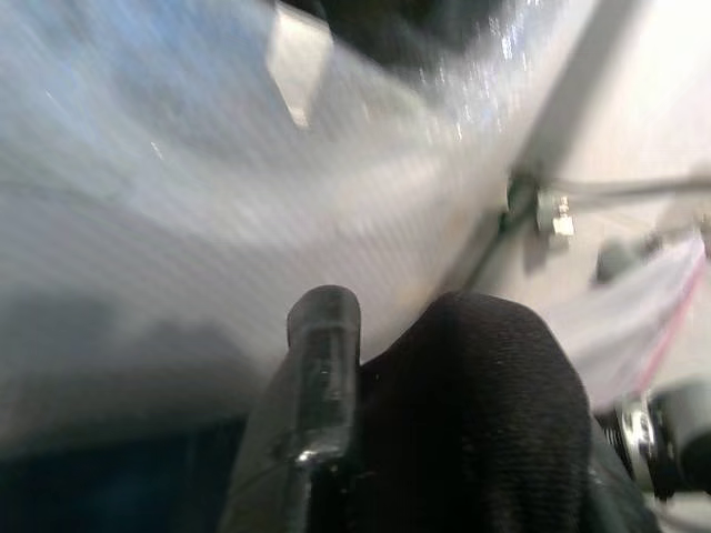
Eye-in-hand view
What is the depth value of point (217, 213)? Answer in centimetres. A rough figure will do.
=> 24 cm.
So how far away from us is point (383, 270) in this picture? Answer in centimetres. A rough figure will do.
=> It's roughly 38 cm from the lens.
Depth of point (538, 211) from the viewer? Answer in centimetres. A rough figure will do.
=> About 53 cm from the camera.
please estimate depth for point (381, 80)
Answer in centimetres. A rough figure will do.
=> Roughly 28 cm from the viewpoint.
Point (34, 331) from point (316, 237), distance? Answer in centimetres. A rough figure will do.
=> ~16 cm
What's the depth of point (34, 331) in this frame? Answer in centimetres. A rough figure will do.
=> Roughly 22 cm.
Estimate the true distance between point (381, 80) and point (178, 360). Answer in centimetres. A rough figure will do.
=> ~22 cm
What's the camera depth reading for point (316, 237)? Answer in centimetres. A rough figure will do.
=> Depth: 30 cm.
